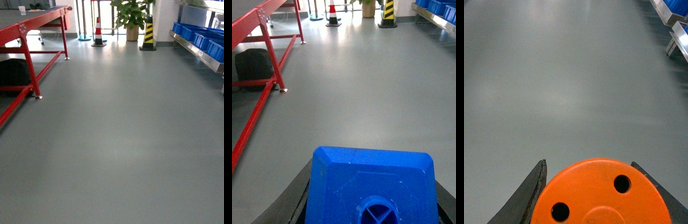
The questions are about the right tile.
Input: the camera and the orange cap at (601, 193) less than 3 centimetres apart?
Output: No
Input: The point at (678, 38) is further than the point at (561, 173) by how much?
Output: 152.4 centimetres
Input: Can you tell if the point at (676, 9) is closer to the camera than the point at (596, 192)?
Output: No
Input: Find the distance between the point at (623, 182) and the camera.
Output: 6.9 centimetres
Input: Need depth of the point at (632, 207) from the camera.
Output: 6.7 centimetres
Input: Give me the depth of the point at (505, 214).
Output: 6.2 centimetres
